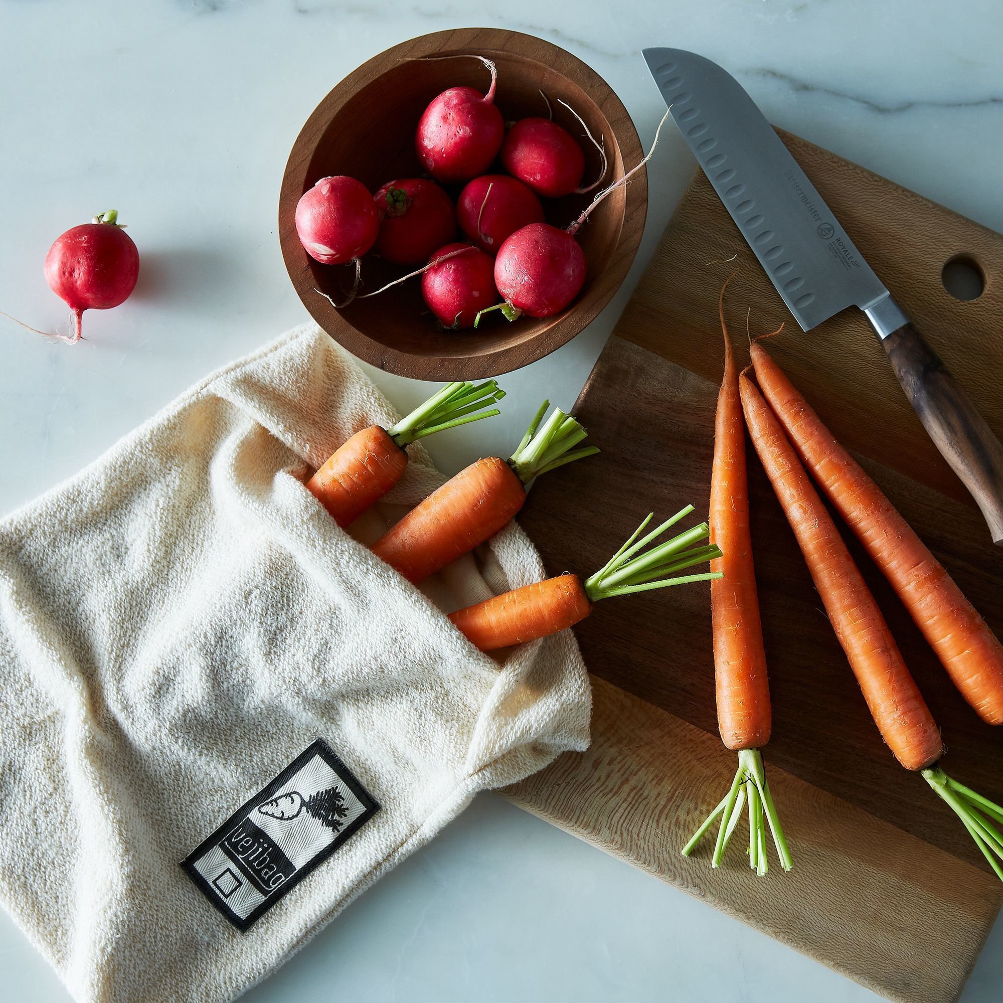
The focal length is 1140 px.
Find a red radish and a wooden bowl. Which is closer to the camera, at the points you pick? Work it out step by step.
Red radish: at (547, 261), depth ~ 51.0 cm
Wooden bowl: at (390, 154), depth ~ 56.4 cm
Comparison: 51.0 < 56.4
Closer to the camera: red radish
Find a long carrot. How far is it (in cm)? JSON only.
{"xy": [738, 636], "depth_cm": 54.7}
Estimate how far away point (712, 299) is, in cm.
57.5
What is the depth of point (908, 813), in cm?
56.0
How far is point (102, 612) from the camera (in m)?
0.560
